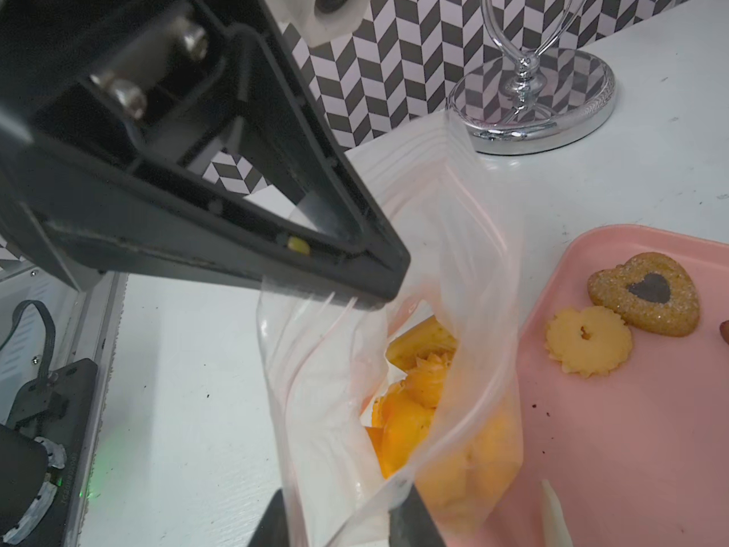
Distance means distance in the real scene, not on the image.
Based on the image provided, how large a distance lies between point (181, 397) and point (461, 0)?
453mm

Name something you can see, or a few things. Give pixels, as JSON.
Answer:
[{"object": "clear resealable bag", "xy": [337, 375]}]

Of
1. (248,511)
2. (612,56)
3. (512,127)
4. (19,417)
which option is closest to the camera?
(248,511)

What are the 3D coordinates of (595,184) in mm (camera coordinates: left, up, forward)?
(-176, 64, 328)

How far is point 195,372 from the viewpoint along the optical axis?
0.275 metres

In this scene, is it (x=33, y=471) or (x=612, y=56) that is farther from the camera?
(x=612, y=56)

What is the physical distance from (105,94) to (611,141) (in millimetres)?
394

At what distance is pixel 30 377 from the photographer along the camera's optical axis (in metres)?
0.299

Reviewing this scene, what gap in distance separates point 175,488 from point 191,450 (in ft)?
0.073

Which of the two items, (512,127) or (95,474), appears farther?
(512,127)

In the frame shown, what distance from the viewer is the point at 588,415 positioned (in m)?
0.208

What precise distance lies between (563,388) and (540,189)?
6.80 inches

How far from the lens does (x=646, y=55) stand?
0.449 m

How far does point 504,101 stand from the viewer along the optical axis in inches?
15.87

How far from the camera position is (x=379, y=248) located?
0.102 m

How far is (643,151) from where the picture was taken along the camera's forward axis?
1.133 ft

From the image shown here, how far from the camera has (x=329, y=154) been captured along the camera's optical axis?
0.331 ft

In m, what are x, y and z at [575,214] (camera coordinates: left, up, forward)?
(-0.153, 0.040, 0.310)
